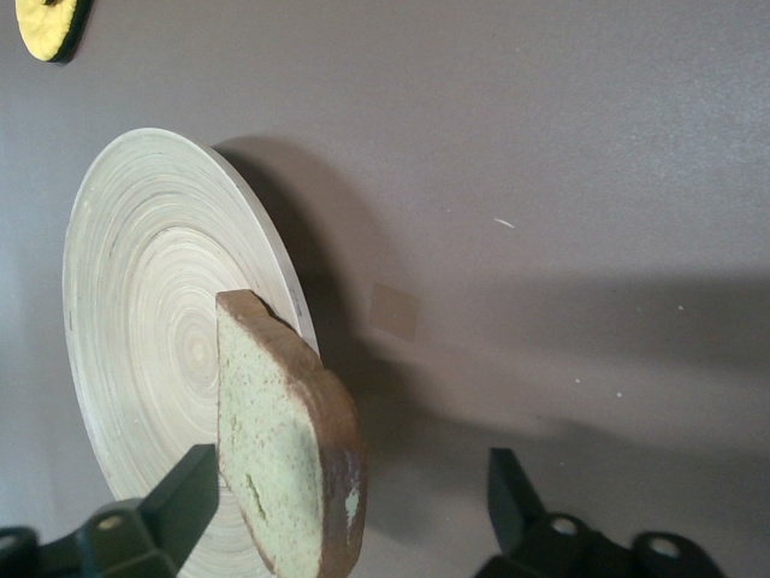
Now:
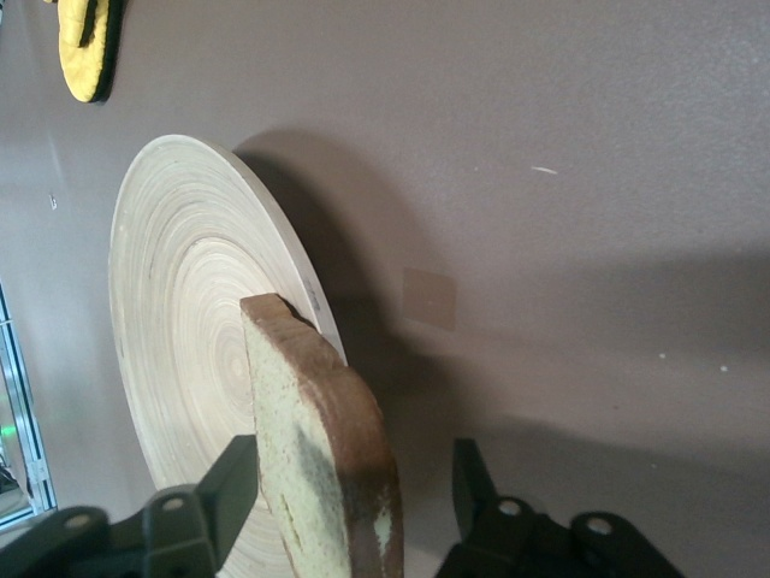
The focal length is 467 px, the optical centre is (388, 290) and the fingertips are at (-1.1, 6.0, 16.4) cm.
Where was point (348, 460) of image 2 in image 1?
[330, 449]
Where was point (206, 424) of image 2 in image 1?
[157, 402]
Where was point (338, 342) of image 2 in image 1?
[315, 345]
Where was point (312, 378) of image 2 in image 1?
[300, 379]
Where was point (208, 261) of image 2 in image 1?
[179, 249]
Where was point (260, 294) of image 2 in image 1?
[235, 289]
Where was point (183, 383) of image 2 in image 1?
[135, 361]
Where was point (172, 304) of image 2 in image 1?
[132, 283]
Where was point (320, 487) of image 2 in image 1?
[298, 469]
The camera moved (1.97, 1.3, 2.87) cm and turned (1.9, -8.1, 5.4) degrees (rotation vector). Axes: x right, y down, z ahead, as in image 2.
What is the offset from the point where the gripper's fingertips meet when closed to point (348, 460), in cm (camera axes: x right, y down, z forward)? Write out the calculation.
Same point in image 1: (330, 449)
Lens distortion: small
Corrected for the turn = (330, 449) rotated by (-1.9, 8.1, -5.4) degrees = (412, 467)
Parallax in x = 412 - 348 = 64 px
Pixels from centre = 412 - 388 = 24 px
Depth = (focal length * move right - pixels from centre * move ahead) / parallax = (467 * 1.97 - 24 * 2.87) / 64 = (919.99 - 68.88) / 64 = 851.11 / 64 = 13.3 cm
Right of the camera = (x - centre x) * depth / focal length = (348 - 388) * 13.3 / 467 = -1.1 cm
Down from the camera = (y - centre y) * depth / focal length = (460 - 290) * 13.3 / 467 = 4.8 cm
Offset = (right, down, depth) - fingertips = (-1.1, 4.8, 13.3) - (-1.1, 6.0, 16.4) = (0.0, -1.2, -3.1) cm
If I closed now, would that point be between the fingertips? maybe
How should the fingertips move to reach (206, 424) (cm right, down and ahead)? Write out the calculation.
Same point in image 1: (157, 402)
Lens distortion: small
Corrected for the turn = (157, 402) rotated by (-1.9, 8.1, -5.4) degrees = (244, 429)
Parallax in x = 244 - 206 = 38 px
Pixels from centre = 244 - 388 = -144 px
Depth = (focal length * move right - pixels from centre * move ahead) / parallax = (467 * 1.97 - (-144) * 2.87) / 38 = (919.99 - (-413.28)) / 38 = 1333.27 / 38 = 35.1 cm
Right of the camera = (x - centre x) * depth / focal length = (206 - 388) * 35.1 / 467 = -13.7 cm
Down from the camera = (y - centre y) * depth / focal length = (424 - 290) * 35.1 / 467 = 10.1 cm
Offset = (right, down, depth) - fingertips = (-13.7, 10.1, 35.1) - (-1.1, 6.0, 16.4) = (-12.6, 4.1, 18.7) cm
If I closed now, would that point be between the fingertips? no
